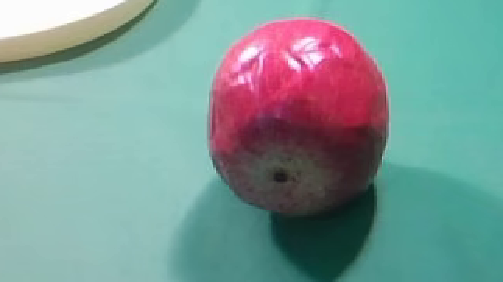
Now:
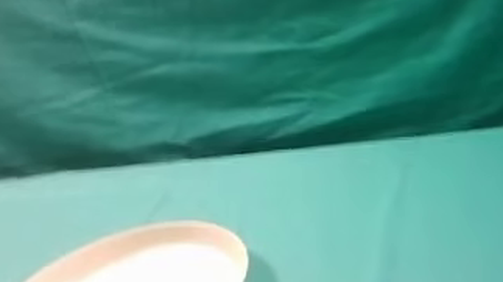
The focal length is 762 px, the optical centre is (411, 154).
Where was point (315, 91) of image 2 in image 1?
out of view
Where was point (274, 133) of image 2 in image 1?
out of view
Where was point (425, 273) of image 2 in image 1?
out of view
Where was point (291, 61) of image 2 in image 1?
out of view
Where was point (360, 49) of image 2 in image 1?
out of view
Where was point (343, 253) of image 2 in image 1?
out of view
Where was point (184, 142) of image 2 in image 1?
out of view
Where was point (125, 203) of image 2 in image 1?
out of view
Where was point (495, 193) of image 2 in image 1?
out of view
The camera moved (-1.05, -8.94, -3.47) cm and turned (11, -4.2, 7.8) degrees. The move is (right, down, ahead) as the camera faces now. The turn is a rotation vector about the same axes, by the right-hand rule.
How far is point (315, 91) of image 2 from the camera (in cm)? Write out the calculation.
Same point in image 1: out of view, so can't triangulate
Depth ≈ 78.5 cm
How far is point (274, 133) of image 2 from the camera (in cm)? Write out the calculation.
Same point in image 1: out of view, so can't triangulate
Depth ≈ 80.9 cm
